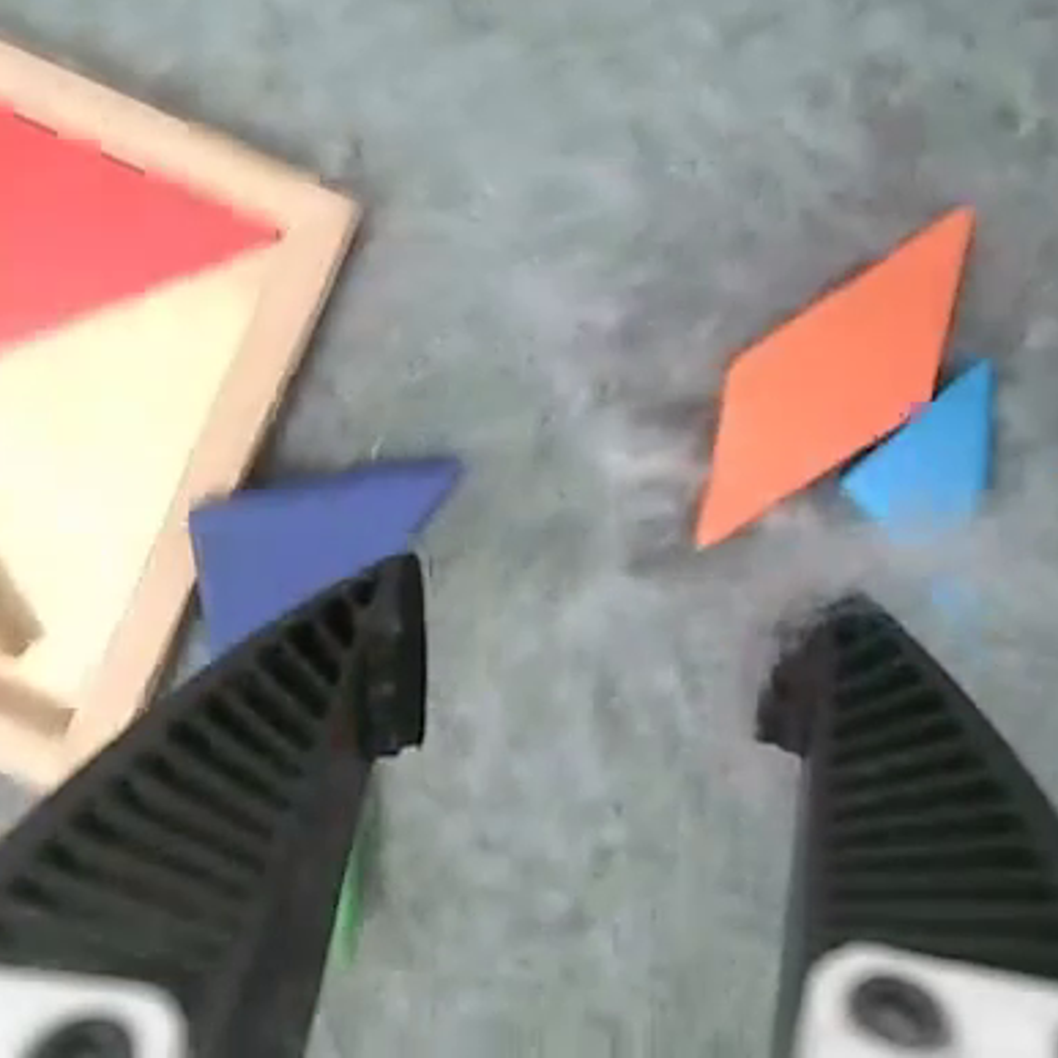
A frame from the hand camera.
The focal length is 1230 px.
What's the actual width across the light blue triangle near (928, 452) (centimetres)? 2.0
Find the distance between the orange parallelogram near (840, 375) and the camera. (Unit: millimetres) 219
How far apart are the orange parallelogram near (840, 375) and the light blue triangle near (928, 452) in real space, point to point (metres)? 0.022
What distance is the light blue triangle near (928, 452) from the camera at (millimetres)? 223
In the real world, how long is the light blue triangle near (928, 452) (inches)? 1.1
